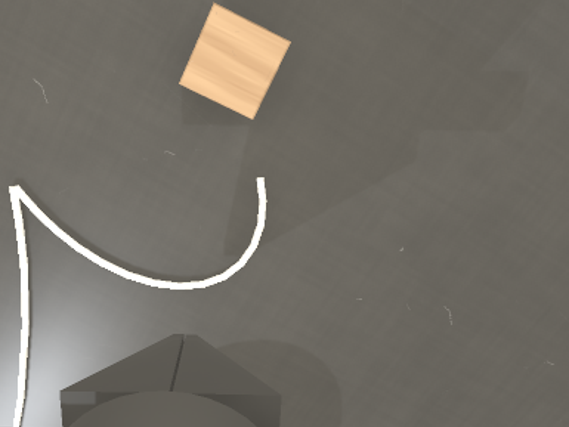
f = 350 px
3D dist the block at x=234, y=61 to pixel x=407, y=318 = 0.143m.
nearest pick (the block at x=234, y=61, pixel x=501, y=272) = The block at x=234, y=61.
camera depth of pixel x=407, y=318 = 0.188m.
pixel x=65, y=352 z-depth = 0.160m.
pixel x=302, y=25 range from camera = 0.137m.
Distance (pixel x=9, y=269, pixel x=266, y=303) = 0.121m.
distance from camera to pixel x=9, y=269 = 0.142m.
